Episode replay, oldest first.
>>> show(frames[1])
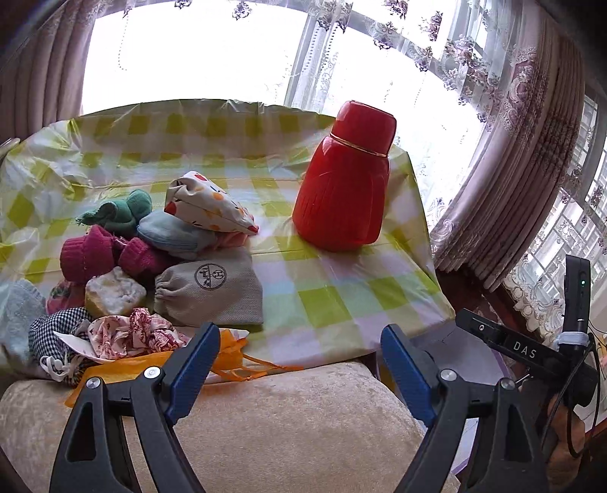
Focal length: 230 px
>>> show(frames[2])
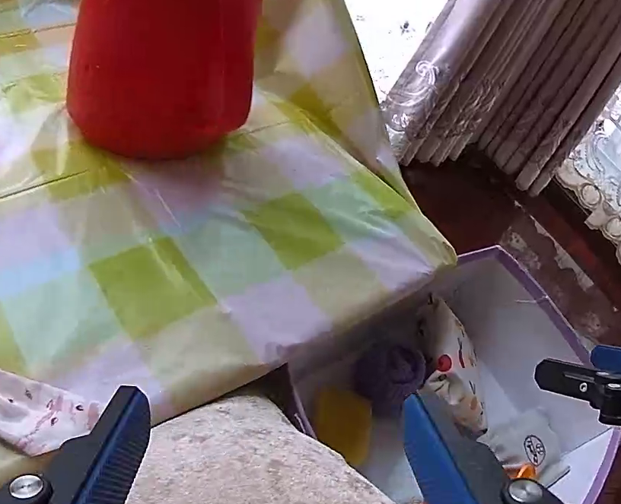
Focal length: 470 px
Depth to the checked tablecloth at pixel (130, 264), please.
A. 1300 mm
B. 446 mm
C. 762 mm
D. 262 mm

D

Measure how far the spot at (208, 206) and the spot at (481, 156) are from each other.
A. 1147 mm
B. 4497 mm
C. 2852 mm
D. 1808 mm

D

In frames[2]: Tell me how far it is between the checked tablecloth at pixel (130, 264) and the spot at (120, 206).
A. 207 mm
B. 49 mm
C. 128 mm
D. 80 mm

B

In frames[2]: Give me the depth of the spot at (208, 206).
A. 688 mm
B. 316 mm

B

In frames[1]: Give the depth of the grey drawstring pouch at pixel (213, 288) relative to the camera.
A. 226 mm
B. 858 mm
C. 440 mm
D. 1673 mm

A

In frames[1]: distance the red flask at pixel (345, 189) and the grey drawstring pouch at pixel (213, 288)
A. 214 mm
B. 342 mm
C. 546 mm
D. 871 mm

A

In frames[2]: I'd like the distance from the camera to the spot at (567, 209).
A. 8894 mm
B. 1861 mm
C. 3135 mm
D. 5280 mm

B

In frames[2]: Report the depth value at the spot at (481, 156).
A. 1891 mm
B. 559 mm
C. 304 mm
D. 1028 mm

A

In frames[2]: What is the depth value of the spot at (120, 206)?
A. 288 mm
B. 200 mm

A

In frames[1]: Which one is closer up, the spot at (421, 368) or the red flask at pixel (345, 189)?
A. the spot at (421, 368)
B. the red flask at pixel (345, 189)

A

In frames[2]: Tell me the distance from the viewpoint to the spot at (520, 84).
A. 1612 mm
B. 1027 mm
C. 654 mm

A

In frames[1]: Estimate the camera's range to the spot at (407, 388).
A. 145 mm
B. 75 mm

B

